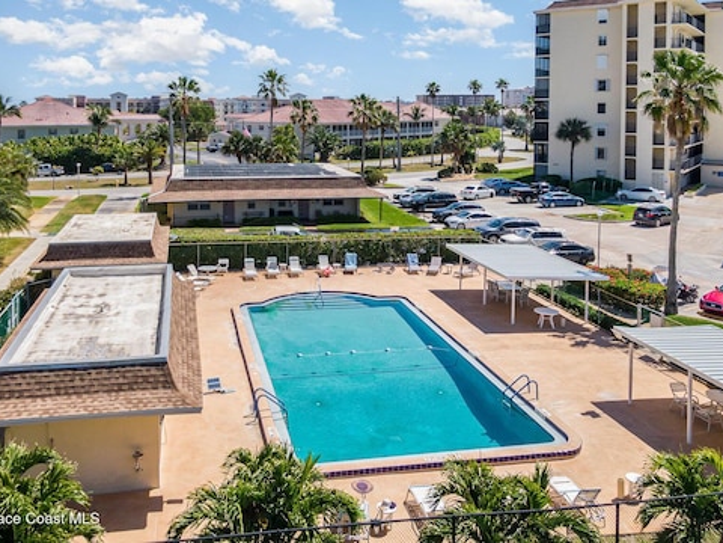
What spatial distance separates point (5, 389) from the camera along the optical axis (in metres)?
18.4

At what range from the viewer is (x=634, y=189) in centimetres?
7290

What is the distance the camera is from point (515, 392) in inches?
986

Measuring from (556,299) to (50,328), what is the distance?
2140cm

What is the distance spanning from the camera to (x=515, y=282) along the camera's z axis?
35734 mm

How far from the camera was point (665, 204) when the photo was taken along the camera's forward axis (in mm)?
66126

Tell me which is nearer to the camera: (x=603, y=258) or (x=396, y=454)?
(x=396, y=454)

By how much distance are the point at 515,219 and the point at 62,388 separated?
129 feet

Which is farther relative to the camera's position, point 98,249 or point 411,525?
point 98,249

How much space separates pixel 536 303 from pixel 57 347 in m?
21.6

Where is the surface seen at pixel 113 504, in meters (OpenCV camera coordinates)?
(-5.17, 4.87, 18.35)

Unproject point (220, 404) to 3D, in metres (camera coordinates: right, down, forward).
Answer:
(-3.94, 3.74, 24.47)

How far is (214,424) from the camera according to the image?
22899 millimetres

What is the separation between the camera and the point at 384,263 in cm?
4566

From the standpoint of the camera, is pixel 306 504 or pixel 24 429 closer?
pixel 306 504

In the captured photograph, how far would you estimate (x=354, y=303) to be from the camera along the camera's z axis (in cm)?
3857

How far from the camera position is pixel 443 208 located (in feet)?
209

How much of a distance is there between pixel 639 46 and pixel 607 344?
52.2 meters

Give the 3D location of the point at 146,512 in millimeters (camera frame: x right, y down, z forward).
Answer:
(-4395, 4931, 17968)

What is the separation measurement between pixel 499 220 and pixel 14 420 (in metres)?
40.5

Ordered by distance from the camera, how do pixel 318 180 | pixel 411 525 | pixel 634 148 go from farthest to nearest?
pixel 634 148 > pixel 318 180 > pixel 411 525

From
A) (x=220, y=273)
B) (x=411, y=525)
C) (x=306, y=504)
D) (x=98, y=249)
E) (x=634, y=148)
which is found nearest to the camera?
(x=306, y=504)

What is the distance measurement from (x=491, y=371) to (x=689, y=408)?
7181 millimetres
